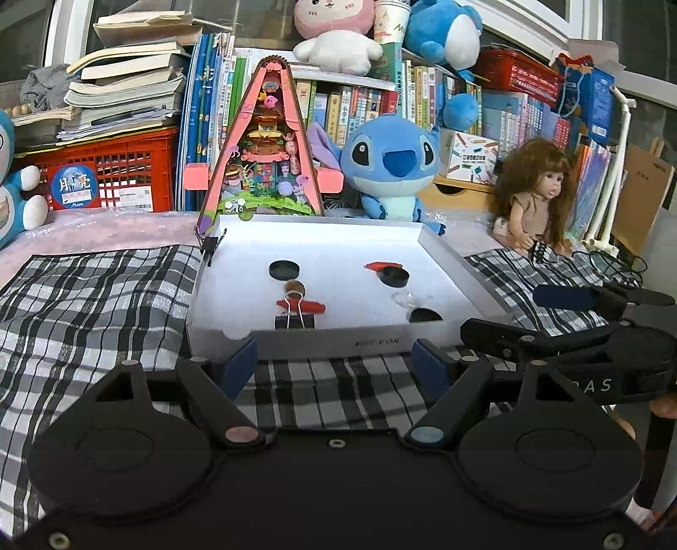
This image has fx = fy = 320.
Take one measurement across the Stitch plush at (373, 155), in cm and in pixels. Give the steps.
Actual size ≈ 14.5 cm
Edge pixels: (371, 119), (378, 219)
Size in the image = √((378 − 371)² + (219 − 119)²) = 100 px
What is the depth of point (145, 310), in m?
0.239
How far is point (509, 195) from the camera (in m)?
0.542
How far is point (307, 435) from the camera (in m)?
0.060
